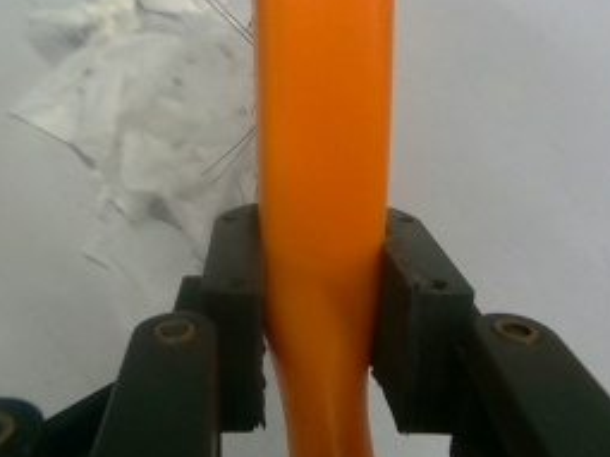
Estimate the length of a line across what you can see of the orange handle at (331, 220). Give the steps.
True size ≈ 2.1 cm
Edge pixels: (261, 220), (383, 220)
Size in pixels = 383 - 261 = 122 px
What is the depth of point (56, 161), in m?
0.226
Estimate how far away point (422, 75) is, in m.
0.226
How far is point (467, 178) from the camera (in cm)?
21.3
